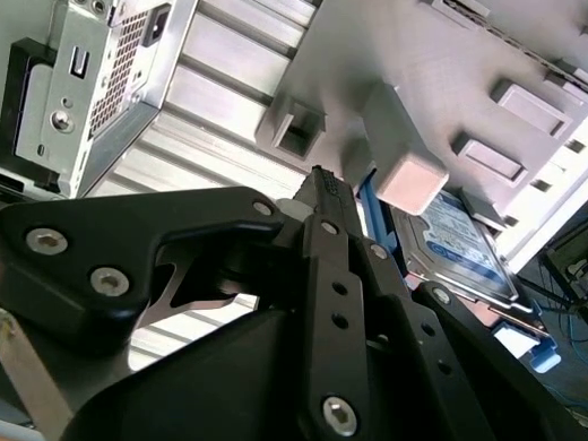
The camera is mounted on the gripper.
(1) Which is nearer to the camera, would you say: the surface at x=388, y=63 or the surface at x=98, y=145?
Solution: The surface at x=98, y=145 is closer.
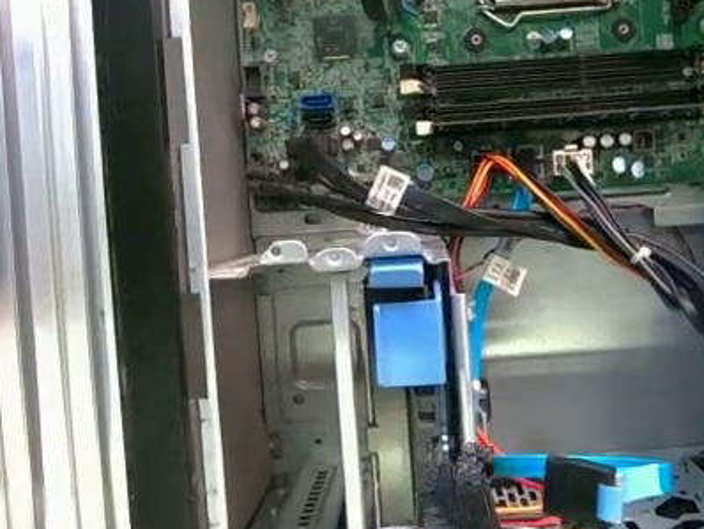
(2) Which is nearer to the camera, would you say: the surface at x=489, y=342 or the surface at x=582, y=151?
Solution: The surface at x=582, y=151 is closer.
